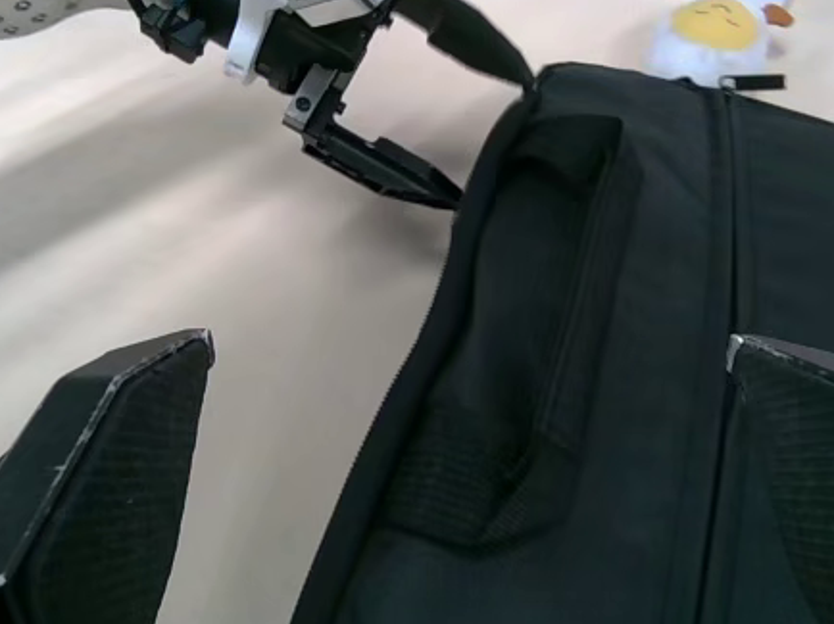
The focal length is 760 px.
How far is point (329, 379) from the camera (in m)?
0.273
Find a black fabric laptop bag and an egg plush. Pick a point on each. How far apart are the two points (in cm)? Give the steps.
Black fabric laptop bag: at (637, 523), depth ≈ 20.7 cm
Egg plush: at (717, 35), depth ≈ 39.0 cm
Gap across the image ≈ 22.3 cm
Depth gap = 39.0 - 20.7 = 18.3 cm
Total distance = √(gap across the image² + depth gap²) = √(22.3² + 18.3²) = 28.8 cm
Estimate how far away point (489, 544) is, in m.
0.200
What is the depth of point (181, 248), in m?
0.315
